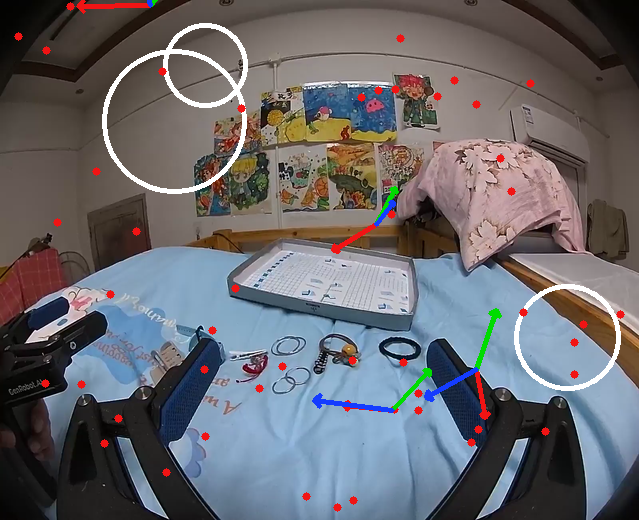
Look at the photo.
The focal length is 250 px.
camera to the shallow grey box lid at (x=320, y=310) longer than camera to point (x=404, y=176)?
Nope.

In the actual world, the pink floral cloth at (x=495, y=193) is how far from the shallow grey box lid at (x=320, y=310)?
488 mm.

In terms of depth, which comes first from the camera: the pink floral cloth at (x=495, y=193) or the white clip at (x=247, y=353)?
The white clip.

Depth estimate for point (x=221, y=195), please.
1319 mm.

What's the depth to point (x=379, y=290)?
485 mm.

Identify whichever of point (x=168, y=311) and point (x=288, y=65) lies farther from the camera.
Point (x=288, y=65).

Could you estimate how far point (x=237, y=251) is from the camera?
1336 mm.

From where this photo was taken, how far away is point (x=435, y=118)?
1081 mm.

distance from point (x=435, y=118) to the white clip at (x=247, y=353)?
1435 mm.

